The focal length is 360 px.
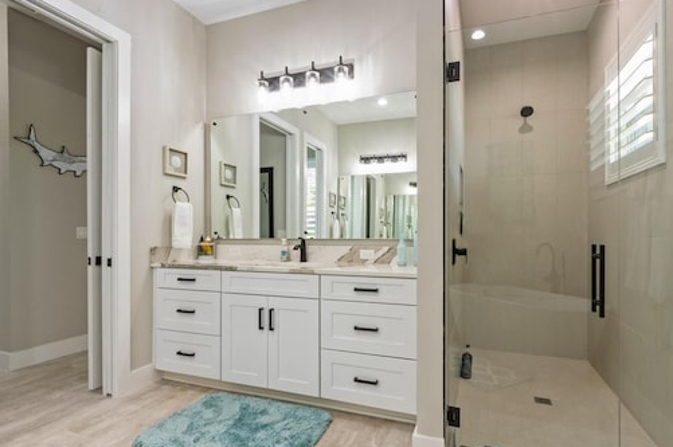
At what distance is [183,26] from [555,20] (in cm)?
270

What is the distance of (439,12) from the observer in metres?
1.62

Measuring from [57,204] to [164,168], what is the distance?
1.35 metres

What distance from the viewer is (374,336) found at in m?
1.97

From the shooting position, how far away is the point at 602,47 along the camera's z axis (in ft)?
5.47

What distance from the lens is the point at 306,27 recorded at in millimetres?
2926

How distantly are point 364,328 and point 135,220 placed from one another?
1.78 meters

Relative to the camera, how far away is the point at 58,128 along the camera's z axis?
350 cm

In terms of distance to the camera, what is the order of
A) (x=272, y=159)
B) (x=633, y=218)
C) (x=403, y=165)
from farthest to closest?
(x=272, y=159), (x=403, y=165), (x=633, y=218)

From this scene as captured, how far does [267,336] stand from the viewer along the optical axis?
2274mm

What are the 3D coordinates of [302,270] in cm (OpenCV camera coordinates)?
(-19, 29, 219)

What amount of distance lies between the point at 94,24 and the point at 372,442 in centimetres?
293

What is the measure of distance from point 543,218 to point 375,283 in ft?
2.99

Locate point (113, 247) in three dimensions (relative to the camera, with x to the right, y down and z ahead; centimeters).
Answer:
(-144, 17, 251)

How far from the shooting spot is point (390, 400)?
1.91 meters

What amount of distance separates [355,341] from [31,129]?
324cm

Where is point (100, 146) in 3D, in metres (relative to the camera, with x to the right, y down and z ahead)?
(-1.56, -0.50, 2.62)

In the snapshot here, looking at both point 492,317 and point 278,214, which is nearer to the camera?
point 492,317

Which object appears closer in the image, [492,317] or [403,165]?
[492,317]

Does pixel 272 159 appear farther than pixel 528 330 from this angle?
Yes

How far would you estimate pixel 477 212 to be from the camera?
178 cm

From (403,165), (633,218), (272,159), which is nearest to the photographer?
(633,218)

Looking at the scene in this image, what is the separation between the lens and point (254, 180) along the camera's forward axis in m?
3.03
